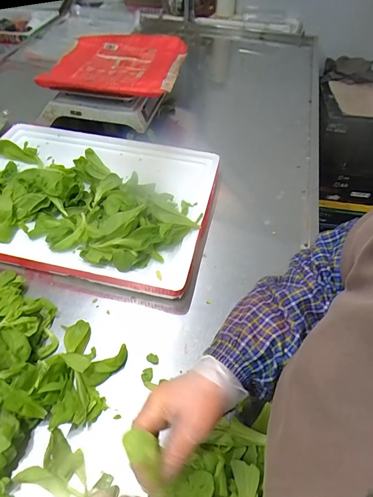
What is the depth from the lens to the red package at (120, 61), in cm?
82.7
